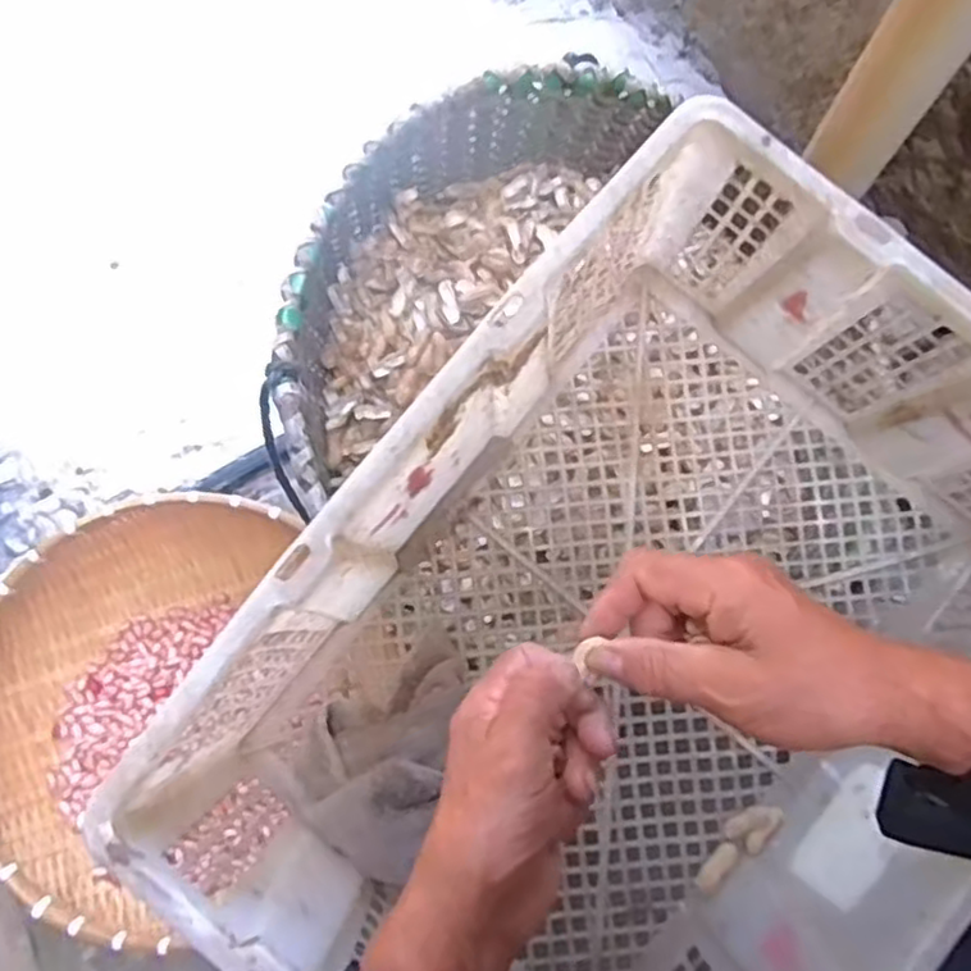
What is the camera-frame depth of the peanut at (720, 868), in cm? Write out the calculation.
Edges: (735, 844), (699, 891)
True span parallel to the image plane ~ 3.9 cm
Span in the image = sqrt((735 - 699)**2 + (891 - 844)**2) = 59 px
Focal length ~ 820 px
Distance from the camera = focal length * true span / span in the image = 820 * 3.9 / 59 = 54.2 cm
